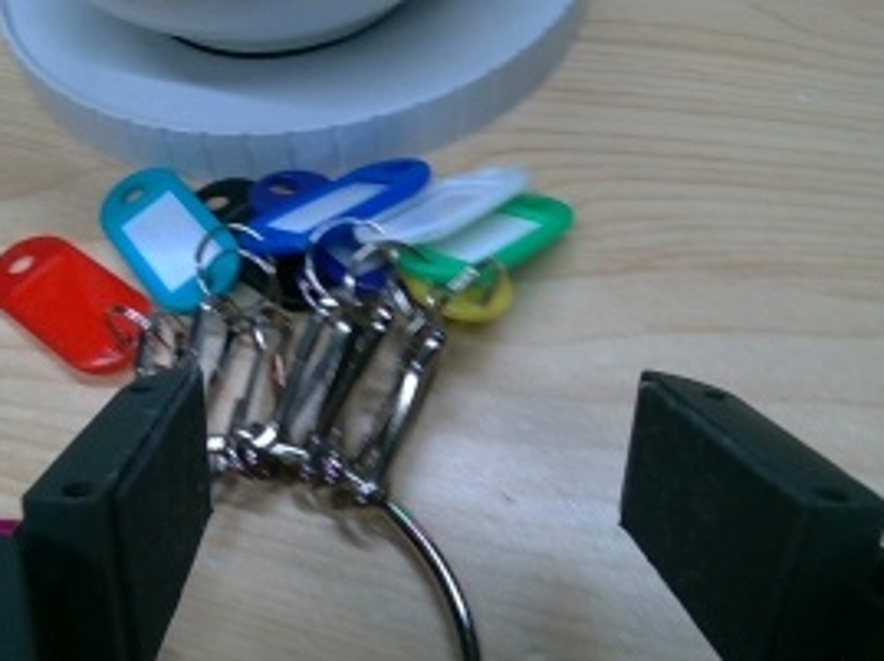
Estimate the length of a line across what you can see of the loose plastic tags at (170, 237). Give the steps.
True span ≈ 2.2 cm
Opposite edges: (129, 268), (209, 209)
Span in pixels = √((209 − 129)² + (268 − 209)²) = 99 px
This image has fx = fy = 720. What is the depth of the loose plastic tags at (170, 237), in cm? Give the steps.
Distance from the camera = focal length × true span / span in pixels = 720 × 2.2 / 99 = 16.0 cm
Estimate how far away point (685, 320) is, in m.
0.147
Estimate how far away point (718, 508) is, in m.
0.079
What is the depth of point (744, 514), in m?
0.075
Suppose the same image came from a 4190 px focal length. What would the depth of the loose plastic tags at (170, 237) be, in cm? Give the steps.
Distance from the camera = focal length × true span / span in pixels = 4190 × 2.2 / 99 = 93.1 cm
